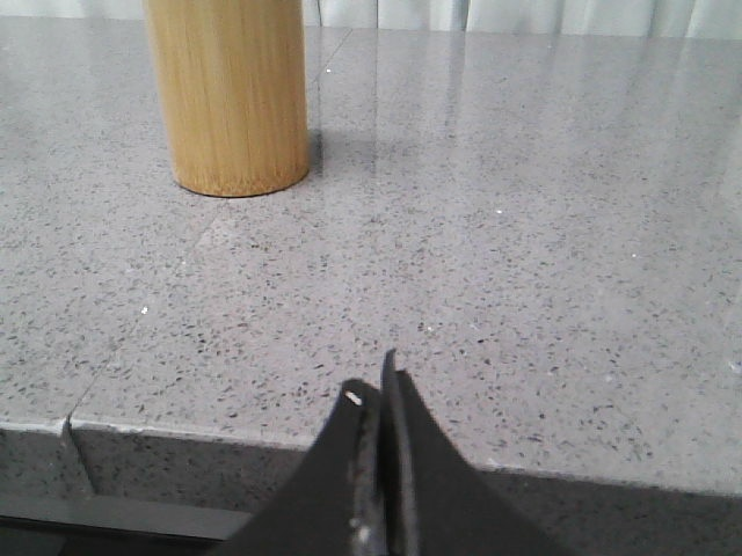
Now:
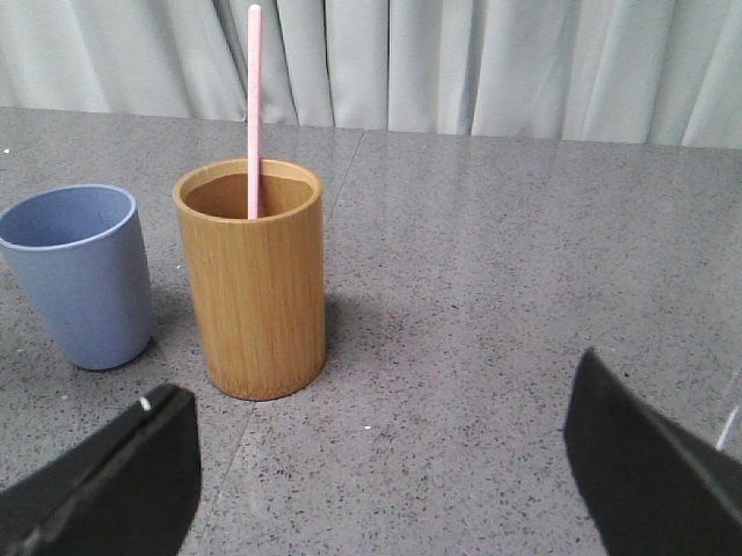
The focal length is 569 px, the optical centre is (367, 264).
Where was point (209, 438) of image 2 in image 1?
[173, 223]
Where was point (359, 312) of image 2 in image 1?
[347, 140]
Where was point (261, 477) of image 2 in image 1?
[233, 250]
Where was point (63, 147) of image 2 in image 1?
[32, 38]
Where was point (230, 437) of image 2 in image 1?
[198, 222]
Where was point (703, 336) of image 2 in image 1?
[725, 153]
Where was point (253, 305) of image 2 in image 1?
[221, 54]
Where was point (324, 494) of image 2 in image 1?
[305, 261]
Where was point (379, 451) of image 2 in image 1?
[369, 232]
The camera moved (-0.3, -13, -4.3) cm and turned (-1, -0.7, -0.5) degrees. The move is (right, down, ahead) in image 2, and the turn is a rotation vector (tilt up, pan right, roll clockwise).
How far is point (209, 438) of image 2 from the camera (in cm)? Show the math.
Same point in image 1: (173, 223)
Lens distortion: small
Corrected for the turn = (173, 223) rotated by (1, 0.7, 0.5) degrees = (181, 212)
Parallax in y = 212 − 438 = -226 px
Pixels from centre = 212 − 264 = -52 px
Depth = (focal length × move down − pixels from centre × move ahead) ÷ parallax = (569 × (-13) − (-52) × (-4.3)) ÷ (-226) = (-7397 − 223.6) ÷ (-226) = -7620.6 ÷ (-226) = 33.7 cm
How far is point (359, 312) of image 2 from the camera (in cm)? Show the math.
Same point in image 1: (347, 140)
Lens distortion: small
Corrected for the turn = (347, 140) rotated by (1, 0.7, 0.5) degrees = (355, 129)
Parallax in y = 129 − 312 = -183 px
Pixels from centre = 129 − 264 = -135 px
Depth = (focal length × move down − pixels from centre × move ahead) ÷ parallax = (569 × (-13) − (-135) × (-4.3)) ÷ (-183) = (-7397 − 580.5) ÷ (-183) = -7977.5 ÷ (-183) = 43.6 cm
